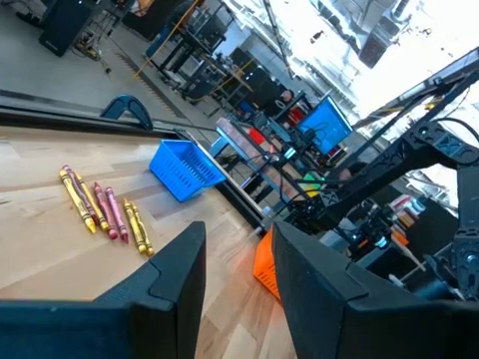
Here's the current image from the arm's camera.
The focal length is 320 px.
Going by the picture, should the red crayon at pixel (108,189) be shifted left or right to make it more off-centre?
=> Left.
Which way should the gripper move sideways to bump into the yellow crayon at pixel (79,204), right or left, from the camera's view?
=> Left.
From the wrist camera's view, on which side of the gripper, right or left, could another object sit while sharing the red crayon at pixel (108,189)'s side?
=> Left.
